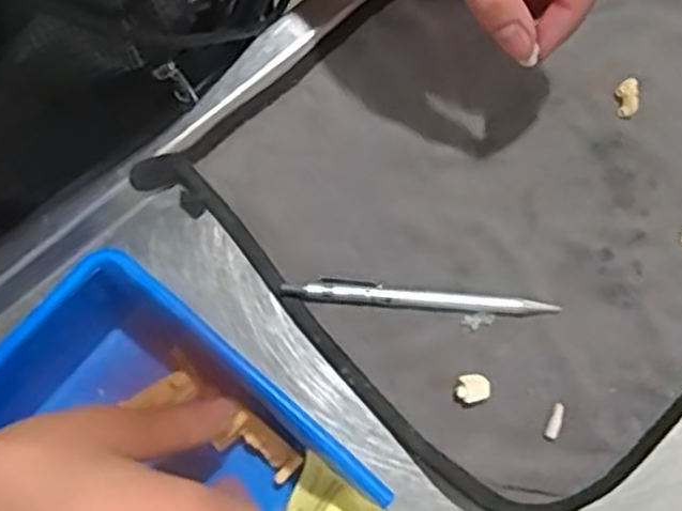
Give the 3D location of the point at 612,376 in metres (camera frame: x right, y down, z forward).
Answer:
(0.133, 0.059, 0.393)

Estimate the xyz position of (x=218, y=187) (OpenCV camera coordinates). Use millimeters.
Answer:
(-63, -35, 420)

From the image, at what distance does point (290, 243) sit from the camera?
413 mm

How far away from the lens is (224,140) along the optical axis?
0.426 meters

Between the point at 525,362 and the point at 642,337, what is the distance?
5.9 centimetres

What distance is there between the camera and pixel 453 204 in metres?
0.414

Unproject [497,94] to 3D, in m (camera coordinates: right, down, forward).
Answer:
(0.083, -0.085, 0.428)

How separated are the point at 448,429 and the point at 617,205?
0.143m

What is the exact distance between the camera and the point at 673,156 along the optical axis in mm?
417

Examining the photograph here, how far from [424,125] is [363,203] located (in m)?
0.054

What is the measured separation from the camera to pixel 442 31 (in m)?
0.435

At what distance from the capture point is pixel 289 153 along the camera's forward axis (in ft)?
1.387

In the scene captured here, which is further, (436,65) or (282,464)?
(436,65)

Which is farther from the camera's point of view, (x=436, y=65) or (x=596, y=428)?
(x=436, y=65)

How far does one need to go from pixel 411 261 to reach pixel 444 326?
0.037m

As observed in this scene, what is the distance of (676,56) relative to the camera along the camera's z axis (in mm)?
429

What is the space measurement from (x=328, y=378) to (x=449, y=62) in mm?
179

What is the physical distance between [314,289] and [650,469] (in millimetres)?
186

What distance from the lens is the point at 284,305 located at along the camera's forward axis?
1.341 ft

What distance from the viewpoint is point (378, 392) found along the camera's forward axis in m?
0.398
